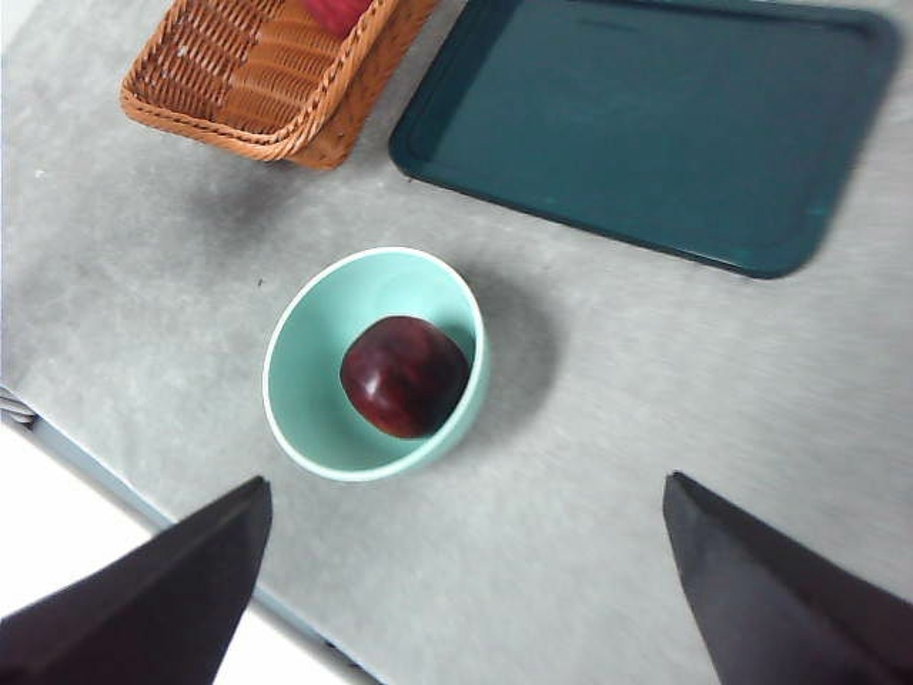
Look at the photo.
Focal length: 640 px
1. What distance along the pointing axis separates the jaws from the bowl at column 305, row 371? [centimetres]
Approximately 21.4 cm
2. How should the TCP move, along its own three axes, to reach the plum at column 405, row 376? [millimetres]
30 mm left, 54 mm down, 174 mm forward
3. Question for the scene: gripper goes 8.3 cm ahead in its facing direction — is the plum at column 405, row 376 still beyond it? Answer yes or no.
Yes
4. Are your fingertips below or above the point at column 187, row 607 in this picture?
Above
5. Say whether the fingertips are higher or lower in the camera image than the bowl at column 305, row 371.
Lower
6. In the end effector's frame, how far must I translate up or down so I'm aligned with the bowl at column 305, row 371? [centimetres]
6.9 cm down
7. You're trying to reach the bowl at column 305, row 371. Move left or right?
Left
